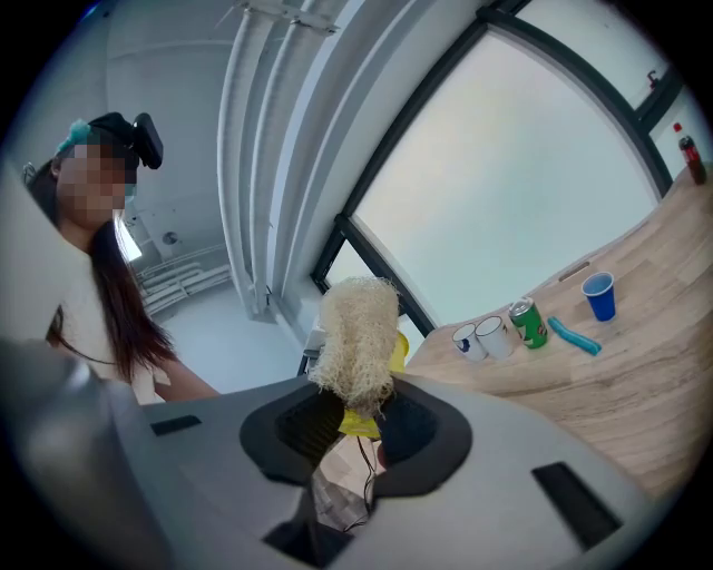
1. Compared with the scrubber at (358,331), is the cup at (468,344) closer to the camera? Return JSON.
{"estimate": false}
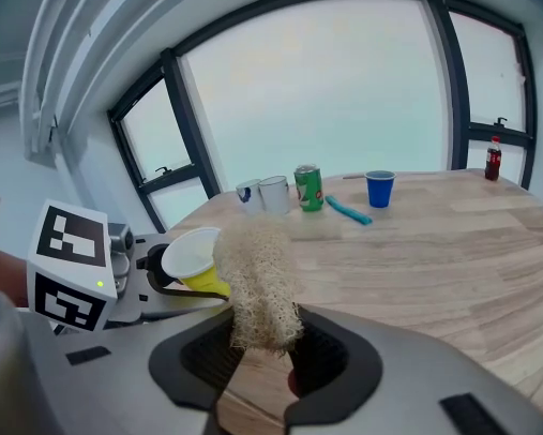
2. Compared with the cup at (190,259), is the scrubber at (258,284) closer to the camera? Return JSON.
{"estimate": true}
